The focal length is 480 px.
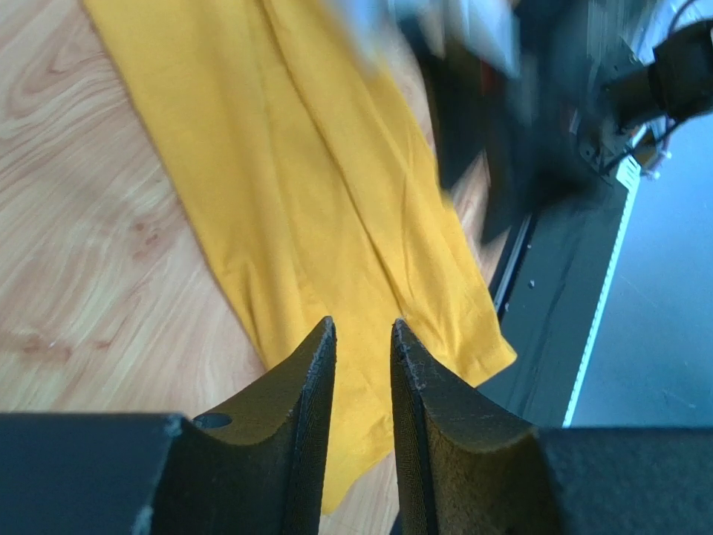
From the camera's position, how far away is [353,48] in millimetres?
410

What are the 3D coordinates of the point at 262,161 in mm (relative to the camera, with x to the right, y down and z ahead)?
(-70, -79, 361)

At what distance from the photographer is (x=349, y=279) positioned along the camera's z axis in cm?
38.7

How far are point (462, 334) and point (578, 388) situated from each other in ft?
0.540

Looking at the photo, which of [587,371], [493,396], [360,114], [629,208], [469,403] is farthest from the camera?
[629,208]

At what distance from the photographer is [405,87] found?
0.438 metres

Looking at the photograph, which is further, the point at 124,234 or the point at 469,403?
the point at 124,234

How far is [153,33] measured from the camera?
0.337 metres

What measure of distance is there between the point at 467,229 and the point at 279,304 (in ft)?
0.659

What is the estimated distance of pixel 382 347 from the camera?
0.395m

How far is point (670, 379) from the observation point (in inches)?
22.75

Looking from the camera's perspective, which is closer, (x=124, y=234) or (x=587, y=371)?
(x=124, y=234)

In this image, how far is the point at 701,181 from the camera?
0.673 meters

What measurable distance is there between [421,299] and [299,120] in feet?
0.585

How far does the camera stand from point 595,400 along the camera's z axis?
50.7 centimetres

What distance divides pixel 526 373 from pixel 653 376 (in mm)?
213

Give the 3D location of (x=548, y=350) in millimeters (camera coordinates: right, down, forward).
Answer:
(195, 84, 484)

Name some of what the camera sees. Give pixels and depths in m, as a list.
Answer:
- yellow strip (329,189): 0.387 m
